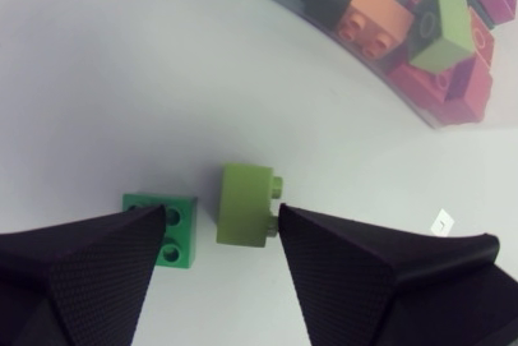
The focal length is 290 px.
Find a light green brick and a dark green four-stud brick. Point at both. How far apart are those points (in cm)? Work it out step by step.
Light green brick: pixel (246, 204), depth ≈ 11.2 cm
Dark green four-stud brick: pixel (183, 236), depth ≈ 11.6 cm
Difference across the image ≈ 3.0 cm
Depth difference = 11.6 - 11.2 = 0.4 cm
Distance = √(difference across the image² + depth difference²) = √(3.0² + 0.4²) = 3.0 cm
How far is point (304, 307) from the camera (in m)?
0.088
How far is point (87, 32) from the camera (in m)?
0.154
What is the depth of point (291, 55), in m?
0.148
